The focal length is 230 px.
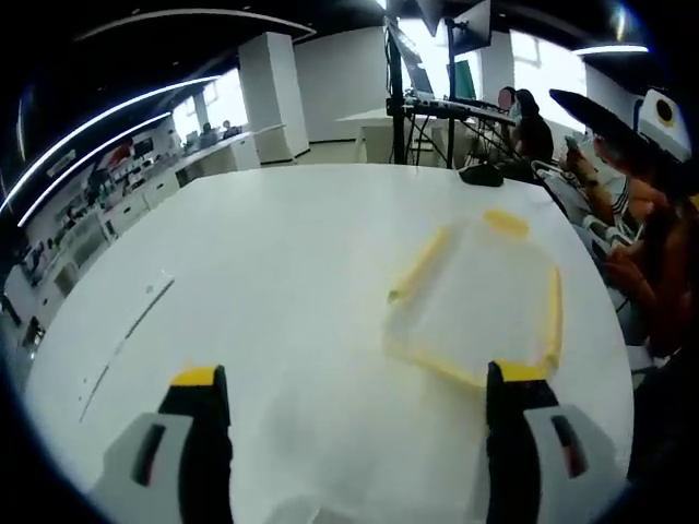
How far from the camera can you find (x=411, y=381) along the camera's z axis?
140 mm

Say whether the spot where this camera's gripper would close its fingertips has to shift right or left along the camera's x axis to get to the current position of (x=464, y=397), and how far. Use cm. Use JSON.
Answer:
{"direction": "right", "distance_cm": 7.8}

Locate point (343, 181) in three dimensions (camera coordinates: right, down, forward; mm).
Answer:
(-21, -156, 434)

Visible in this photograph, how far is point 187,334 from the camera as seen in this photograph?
18.5 centimetres

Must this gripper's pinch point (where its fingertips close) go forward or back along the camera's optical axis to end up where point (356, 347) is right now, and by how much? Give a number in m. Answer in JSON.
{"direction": "forward", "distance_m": 0.043}

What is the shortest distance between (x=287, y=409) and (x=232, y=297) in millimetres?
141

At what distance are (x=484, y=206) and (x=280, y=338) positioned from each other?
0.333 metres

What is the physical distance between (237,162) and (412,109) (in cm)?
250.0

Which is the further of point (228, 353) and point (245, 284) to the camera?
point (245, 284)

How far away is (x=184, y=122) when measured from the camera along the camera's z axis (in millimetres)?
3797

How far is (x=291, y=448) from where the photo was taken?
0.109 metres

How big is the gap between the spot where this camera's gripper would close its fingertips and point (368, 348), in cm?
4.6

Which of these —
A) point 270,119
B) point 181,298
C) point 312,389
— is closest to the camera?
point 312,389

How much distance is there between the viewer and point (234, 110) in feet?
12.694

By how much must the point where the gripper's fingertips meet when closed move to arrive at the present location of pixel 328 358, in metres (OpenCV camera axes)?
(-0.017, 0.023, 0.038)

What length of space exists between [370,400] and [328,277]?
0.128 metres

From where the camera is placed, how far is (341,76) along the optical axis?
11.450 ft

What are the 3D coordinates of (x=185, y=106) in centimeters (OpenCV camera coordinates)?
(-448.8, -411.4, 377.7)

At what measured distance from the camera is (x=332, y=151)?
384.8cm

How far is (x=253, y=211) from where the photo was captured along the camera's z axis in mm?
384

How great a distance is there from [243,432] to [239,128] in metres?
5.173

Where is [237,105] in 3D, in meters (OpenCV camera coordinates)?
(-2.604, -3.487, 3.779)

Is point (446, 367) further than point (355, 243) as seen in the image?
No

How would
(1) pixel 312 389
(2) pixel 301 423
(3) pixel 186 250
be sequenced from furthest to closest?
(3) pixel 186 250, (1) pixel 312 389, (2) pixel 301 423

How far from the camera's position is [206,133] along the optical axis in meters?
3.244

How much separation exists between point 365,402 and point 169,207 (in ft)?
2.571

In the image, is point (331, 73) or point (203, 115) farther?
point (203, 115)
